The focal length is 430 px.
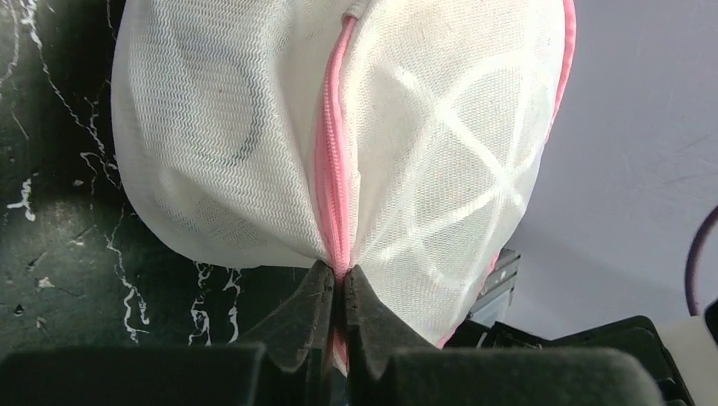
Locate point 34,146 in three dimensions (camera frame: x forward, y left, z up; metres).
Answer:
(0.159, 0.123, 0.021)

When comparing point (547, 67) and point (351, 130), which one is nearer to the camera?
point (351, 130)

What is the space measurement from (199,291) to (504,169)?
16.8 cm

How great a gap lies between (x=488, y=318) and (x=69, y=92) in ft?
2.036

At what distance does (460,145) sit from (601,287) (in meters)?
0.597

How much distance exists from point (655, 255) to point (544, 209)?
0.155 m

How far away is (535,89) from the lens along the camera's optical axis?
161 mm

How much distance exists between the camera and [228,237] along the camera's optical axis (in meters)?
0.148

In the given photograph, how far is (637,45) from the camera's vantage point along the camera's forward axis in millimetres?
583

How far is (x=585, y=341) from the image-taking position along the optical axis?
7.29 inches

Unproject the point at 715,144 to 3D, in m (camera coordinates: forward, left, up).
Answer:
(0.541, -0.437, 0.071)

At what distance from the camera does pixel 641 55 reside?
580 mm

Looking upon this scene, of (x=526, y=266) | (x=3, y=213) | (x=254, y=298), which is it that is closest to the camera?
(x=3, y=213)

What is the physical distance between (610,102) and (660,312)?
295 millimetres

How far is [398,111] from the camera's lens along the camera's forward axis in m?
0.136

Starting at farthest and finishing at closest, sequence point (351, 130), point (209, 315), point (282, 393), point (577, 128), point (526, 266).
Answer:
1. point (526, 266)
2. point (577, 128)
3. point (209, 315)
4. point (351, 130)
5. point (282, 393)

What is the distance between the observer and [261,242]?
14.5cm

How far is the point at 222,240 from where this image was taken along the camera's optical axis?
150 millimetres

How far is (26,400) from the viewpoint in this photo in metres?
0.030

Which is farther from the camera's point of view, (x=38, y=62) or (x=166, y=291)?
(x=166, y=291)

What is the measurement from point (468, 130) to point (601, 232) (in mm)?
573

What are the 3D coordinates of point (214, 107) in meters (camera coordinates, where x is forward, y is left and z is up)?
(0.131, 0.044, 0.029)
